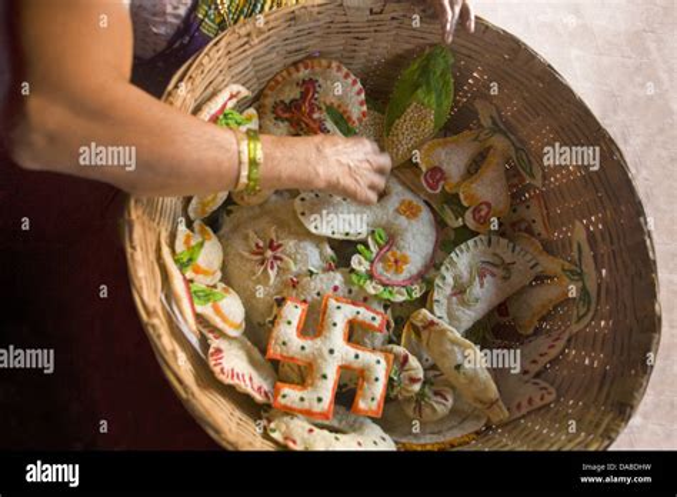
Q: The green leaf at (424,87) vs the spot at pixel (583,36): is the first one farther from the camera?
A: no
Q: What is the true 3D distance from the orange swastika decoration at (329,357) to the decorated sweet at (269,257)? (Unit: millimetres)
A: 126
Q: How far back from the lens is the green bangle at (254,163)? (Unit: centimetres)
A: 109.2
